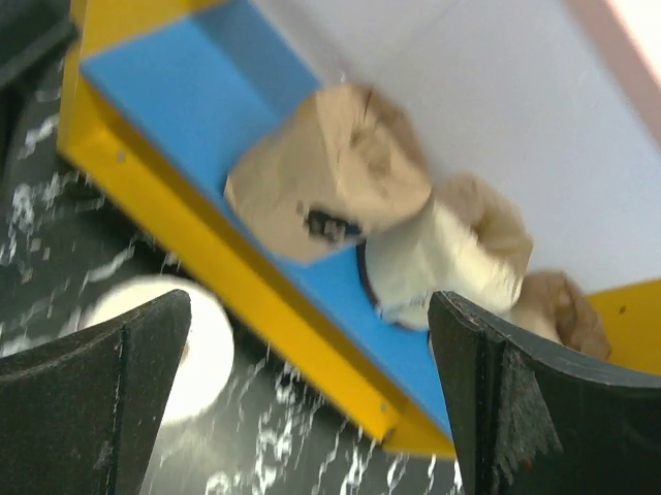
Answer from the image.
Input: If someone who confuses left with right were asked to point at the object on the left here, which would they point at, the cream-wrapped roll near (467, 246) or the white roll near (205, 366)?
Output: The cream-wrapped roll.
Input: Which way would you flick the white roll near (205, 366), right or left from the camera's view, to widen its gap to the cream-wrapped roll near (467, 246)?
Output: Left.
